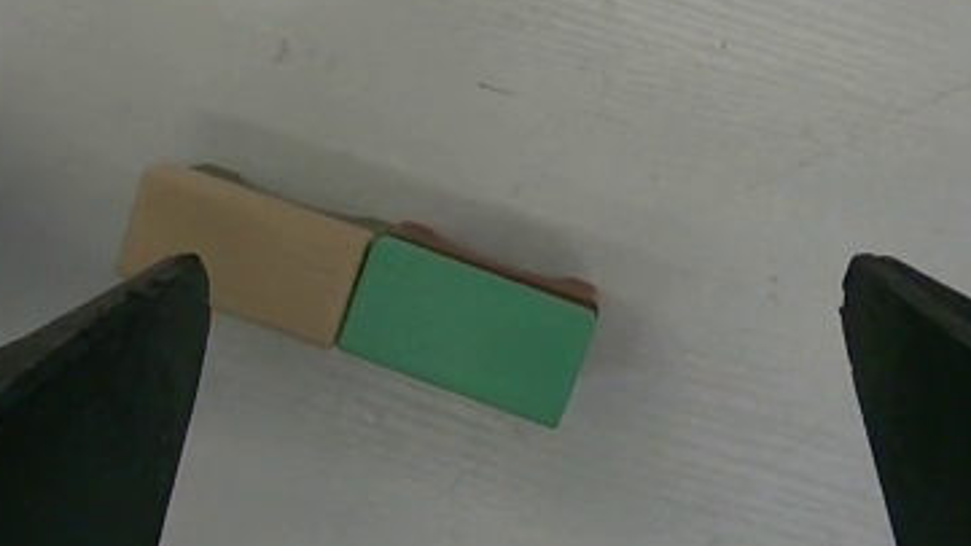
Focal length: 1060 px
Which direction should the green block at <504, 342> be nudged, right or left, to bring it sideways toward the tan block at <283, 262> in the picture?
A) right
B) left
B
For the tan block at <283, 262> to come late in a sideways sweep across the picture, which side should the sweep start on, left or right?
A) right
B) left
A
